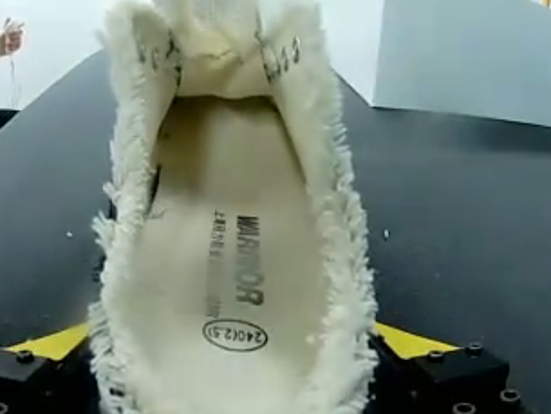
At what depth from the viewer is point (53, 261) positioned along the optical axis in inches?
5.83

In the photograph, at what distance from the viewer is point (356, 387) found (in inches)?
2.81

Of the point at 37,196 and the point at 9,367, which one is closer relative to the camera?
the point at 9,367

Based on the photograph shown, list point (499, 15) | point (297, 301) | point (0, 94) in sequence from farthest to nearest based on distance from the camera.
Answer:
point (0, 94), point (499, 15), point (297, 301)

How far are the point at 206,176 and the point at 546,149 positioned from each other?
13.43 inches

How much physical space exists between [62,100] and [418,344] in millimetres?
381

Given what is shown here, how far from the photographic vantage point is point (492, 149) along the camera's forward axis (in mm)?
290

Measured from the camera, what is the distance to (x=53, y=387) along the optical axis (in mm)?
68

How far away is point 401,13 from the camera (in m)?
0.295

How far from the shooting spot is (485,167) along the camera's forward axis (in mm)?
258

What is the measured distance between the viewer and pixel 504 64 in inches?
12.87

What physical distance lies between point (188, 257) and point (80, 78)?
39.3 cm

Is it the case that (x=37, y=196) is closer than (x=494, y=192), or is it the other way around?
(x=37, y=196)

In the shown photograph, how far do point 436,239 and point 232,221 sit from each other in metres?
0.107

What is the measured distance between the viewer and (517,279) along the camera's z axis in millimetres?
159

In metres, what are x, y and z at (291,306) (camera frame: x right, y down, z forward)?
(0.005, 0.030, 0.112)

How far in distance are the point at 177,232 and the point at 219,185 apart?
0.033m

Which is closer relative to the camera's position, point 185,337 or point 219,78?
point 185,337

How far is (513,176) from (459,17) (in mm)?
161

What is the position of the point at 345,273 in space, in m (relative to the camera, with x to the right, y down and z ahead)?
(0.017, 0.016, 0.091)

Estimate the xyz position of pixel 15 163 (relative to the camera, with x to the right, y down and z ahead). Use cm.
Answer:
(-18.2, -3.0, 22.2)

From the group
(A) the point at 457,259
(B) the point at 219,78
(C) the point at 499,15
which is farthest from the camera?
(C) the point at 499,15

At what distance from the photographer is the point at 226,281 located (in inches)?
4.67
